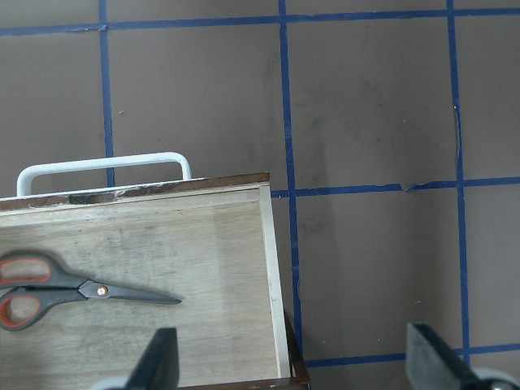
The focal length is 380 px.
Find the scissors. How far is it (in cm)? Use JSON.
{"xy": [44, 284], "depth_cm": 38.1}
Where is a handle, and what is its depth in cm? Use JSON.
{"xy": [35, 171], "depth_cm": 36.1}
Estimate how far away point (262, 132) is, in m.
0.514
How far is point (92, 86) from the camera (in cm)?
50.3
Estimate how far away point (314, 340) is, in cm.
52.2
